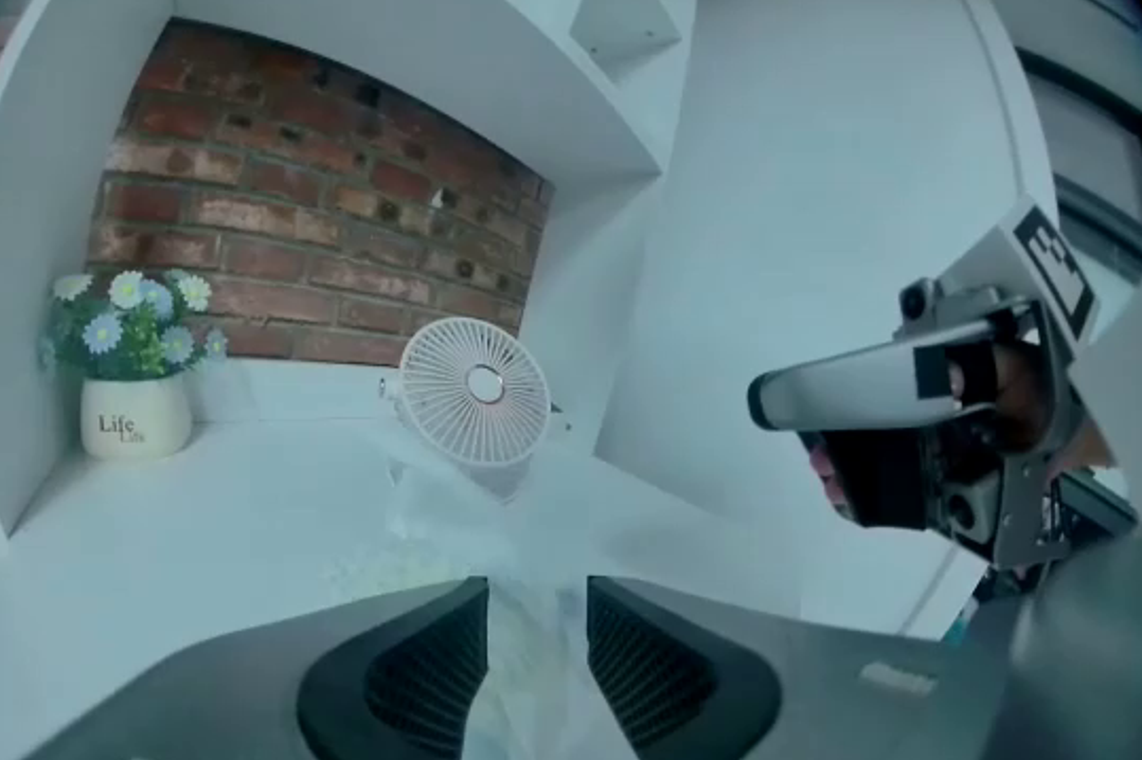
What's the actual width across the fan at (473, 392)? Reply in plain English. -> About 0.143 meters across.
